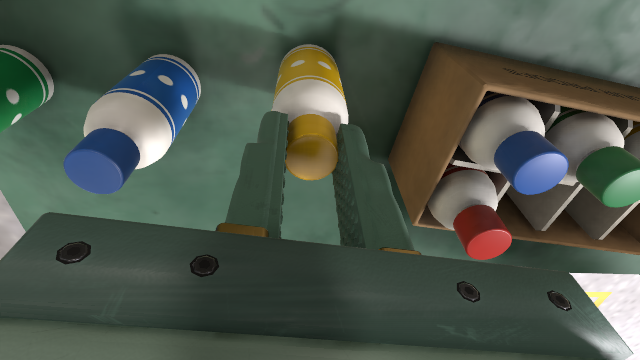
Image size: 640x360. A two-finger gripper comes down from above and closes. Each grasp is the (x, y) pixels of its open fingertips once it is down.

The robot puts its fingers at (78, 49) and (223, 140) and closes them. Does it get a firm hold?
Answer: No

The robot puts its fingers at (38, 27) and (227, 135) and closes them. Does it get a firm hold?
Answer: No

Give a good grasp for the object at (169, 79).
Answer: [[58, 61], [185, 188]]

